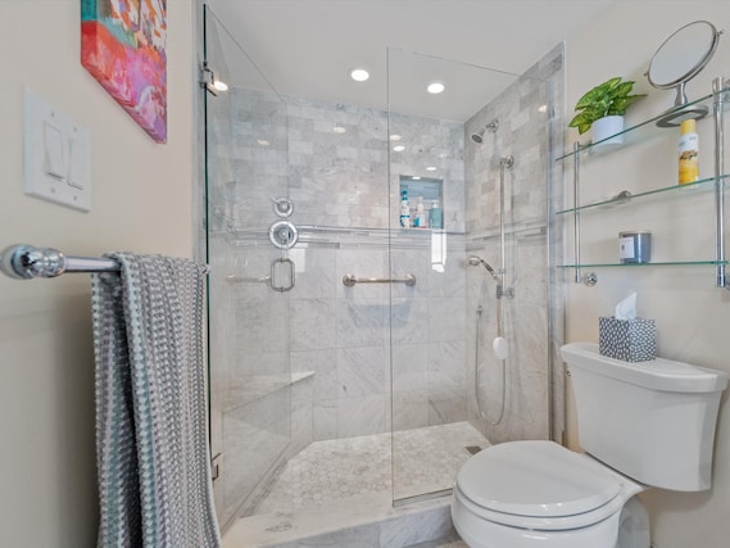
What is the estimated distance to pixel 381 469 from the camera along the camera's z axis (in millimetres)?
1807

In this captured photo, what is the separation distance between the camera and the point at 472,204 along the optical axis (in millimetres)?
1933

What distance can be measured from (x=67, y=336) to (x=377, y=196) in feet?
6.30

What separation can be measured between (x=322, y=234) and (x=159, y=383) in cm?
172

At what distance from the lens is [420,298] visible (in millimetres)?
1946

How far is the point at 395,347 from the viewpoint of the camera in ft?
6.36

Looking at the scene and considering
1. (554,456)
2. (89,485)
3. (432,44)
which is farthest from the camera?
(432,44)

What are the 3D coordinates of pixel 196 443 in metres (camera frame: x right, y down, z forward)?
(-0.37, 0.38, 0.78)

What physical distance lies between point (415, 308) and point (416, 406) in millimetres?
575

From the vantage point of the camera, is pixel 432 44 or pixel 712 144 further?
pixel 432 44

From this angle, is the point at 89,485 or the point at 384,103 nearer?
the point at 89,485

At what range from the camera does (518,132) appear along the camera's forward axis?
1.80 m

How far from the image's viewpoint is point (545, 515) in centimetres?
93

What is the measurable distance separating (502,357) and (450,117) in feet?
4.71

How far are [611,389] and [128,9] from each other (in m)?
1.67

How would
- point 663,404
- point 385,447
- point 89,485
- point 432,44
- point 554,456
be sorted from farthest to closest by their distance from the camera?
point 385,447 → point 432,44 → point 554,456 → point 663,404 → point 89,485

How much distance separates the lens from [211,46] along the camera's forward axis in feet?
4.51

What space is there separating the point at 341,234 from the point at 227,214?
0.85m

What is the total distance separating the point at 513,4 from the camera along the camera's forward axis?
1378mm

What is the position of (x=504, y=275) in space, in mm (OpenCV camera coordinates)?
(777, 8, 1848)

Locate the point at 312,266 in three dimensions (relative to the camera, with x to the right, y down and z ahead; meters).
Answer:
(-0.33, -0.05, 2.19)

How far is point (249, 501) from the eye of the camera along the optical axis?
1504 mm

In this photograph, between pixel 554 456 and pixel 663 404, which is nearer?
pixel 663 404
